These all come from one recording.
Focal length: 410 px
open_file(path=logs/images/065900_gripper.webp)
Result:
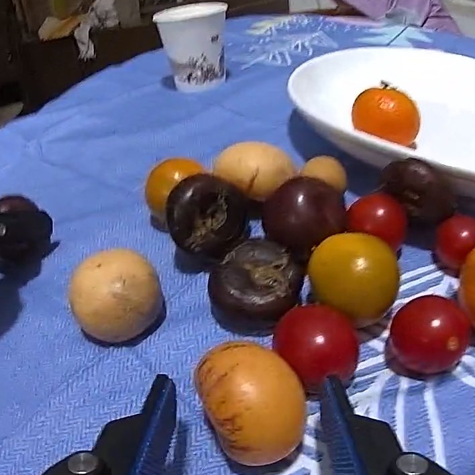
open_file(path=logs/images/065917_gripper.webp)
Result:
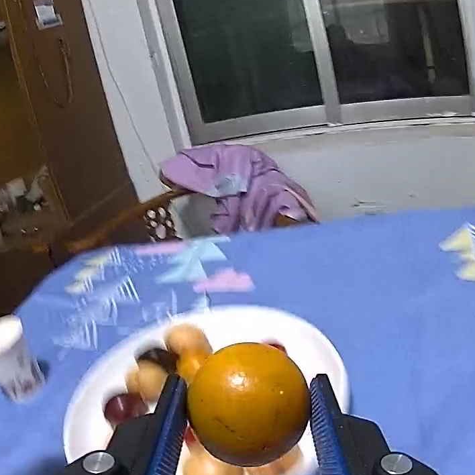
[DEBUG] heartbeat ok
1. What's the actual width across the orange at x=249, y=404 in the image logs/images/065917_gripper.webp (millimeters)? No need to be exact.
35
